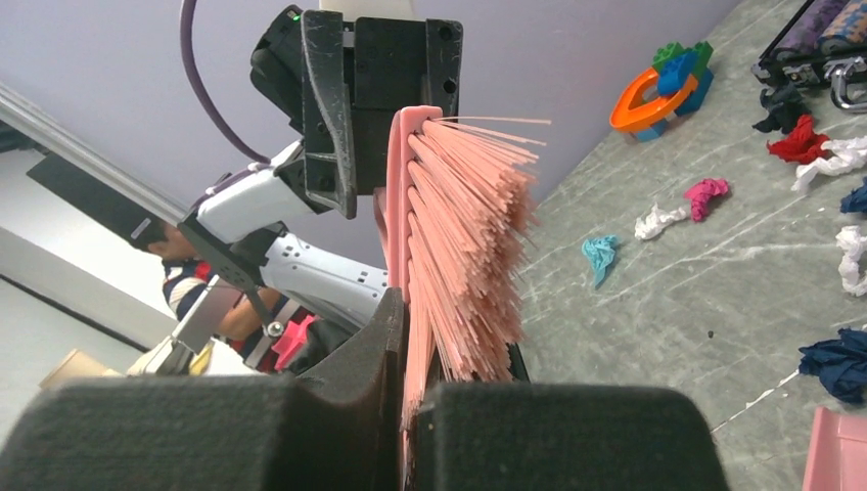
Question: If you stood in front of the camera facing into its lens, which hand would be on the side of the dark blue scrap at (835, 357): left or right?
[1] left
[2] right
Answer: 1

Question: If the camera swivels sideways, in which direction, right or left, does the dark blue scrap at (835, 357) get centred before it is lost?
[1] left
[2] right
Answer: 2

